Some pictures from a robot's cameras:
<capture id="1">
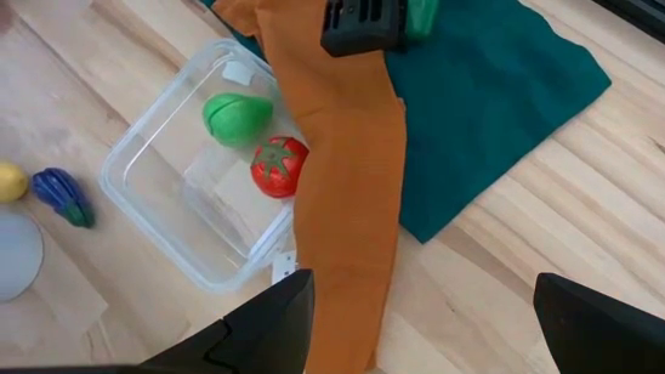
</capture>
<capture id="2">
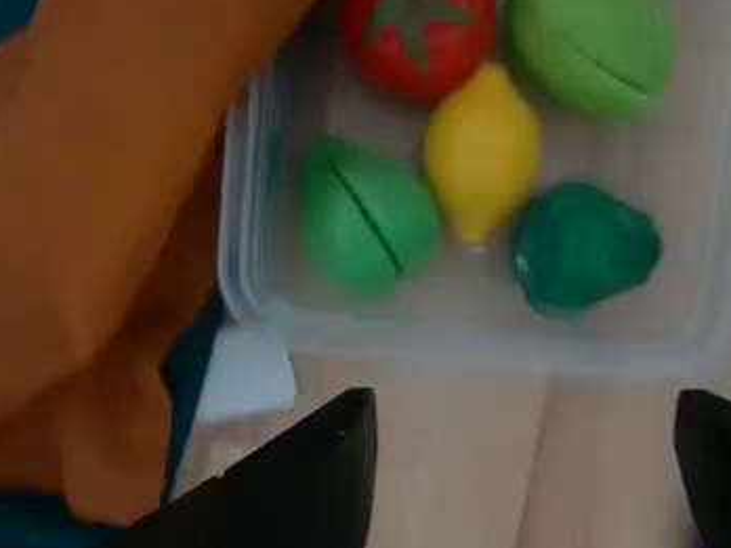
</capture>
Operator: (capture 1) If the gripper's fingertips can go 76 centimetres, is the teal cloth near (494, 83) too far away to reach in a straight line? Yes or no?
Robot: No
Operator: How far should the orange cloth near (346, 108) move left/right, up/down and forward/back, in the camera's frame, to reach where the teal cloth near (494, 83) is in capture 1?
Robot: Right 13.1 centimetres, up 4.3 centimetres, forward 6.5 centimetres
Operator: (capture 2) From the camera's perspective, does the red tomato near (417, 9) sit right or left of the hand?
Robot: Left
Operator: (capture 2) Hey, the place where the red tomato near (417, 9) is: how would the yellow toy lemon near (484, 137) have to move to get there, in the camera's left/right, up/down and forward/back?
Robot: Left 2.2 centimetres, up 3.8 centimetres, back 1.5 centimetres
